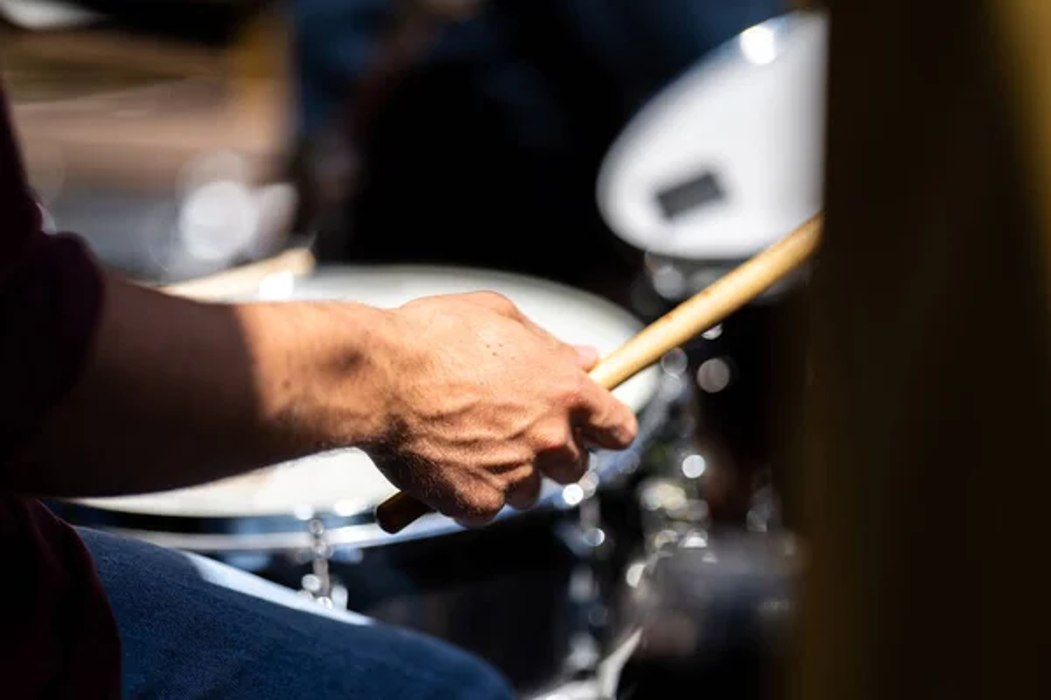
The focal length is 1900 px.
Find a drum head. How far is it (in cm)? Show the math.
Location: (356, 466)
Endpoints: (98, 508), (582, 293)
Span in the image = √((582 - 98)² + (508 - 293)²) = 530 px
True span ≈ 31.3 cm
Distance = focal length × true span / span in the image = 1900 × 31.3 / 530 = 112.2 cm
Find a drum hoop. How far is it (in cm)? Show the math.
Location: (338, 525)
Endpoints: (70, 520), (638, 462)
Span in the image = √((638 - 70)² + (520 - 462)²) = 571 px
True span ≈ 29.6 cm
Distance = focal length × true span / span in the image = 1900 × 29.6 / 571 = 98.5 cm
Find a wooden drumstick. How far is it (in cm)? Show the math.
Location: (668, 333)
Endpoints: (380, 525), (822, 217)
Span in the image = √((822 - 380)² + (525 - 217)²) = 539 px
True span ≈ 24.4 cm
Distance = focal length × true span / span in the image = 1900 × 24.4 / 539 = 86.0 cm
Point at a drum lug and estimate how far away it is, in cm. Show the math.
Location: (321, 571)
Endpoints: (312, 518), (330, 608)
Span in the image = √((330 - 312)² + (608 - 518)²) = 92 px
True span ≈ 4.8 cm
Distance = focal length × true span / span in the image = 1900 × 4.8 / 92 = 99.1 cm
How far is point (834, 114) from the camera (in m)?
0.603
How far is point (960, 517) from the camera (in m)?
0.605
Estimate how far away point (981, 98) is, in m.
0.584
